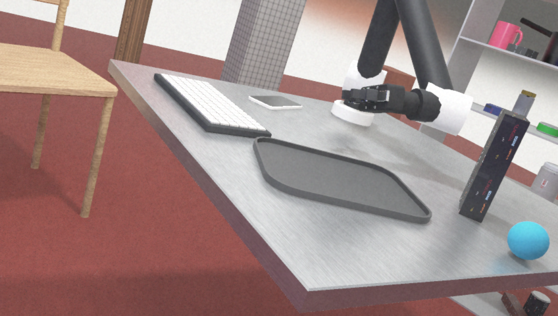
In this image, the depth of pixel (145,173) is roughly 219 centimetres.
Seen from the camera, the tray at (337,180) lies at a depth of 82 centimetres.
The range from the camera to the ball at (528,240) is 73 centimetres.
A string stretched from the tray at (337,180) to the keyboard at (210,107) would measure 29 centimetres.
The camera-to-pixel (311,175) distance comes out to 80 centimetres.
